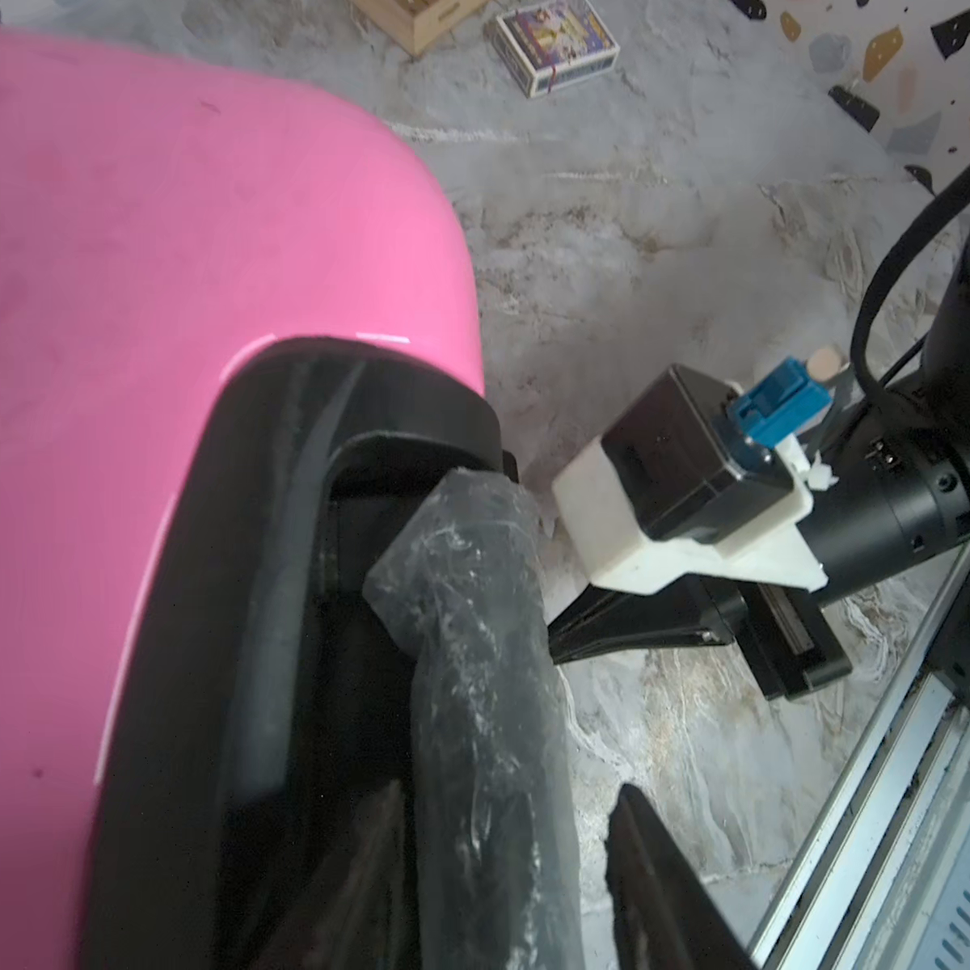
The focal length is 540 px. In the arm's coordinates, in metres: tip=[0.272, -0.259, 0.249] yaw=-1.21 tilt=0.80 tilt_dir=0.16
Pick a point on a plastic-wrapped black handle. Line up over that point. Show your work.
Plastic-wrapped black handle: pixel (479, 628)
Where the gripper would land: (510, 808)
Offset right in the image ≈ -0.006 m
Offset up in the image ≈ 0.028 m
Image right, in the arm's axes = (cos(yaw), sin(yaw)) = (cos(-1.21), sin(-1.21)) = (0.353, -0.936)
Image up, in the arm's axes = (-sin(yaw), cos(yaw)) = (0.936, 0.353)
Move = offset right · image right + offset up · image up = -0.006 · (0.353, -0.936) + 0.028 · (0.936, 0.353) = (0.024, 0.015) m
Target = tip + move = (0.272, -0.259) + (0.024, 0.015) = (0.296, -0.244) m
Length of the move = √(0.024² + 0.015²) = 0.028 m
Lined up already (within 0.02 m)? 0.028 ≥ 0.02, so no
